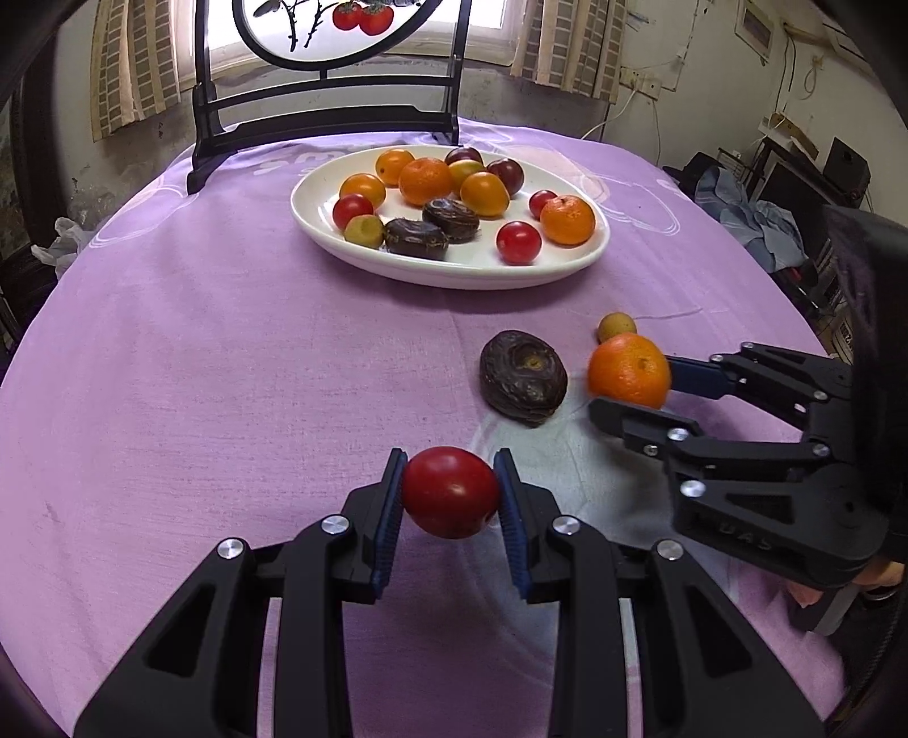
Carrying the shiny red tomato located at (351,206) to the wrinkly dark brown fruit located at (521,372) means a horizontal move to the right in the frame.
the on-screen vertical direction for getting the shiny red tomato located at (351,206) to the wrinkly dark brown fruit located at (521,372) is down
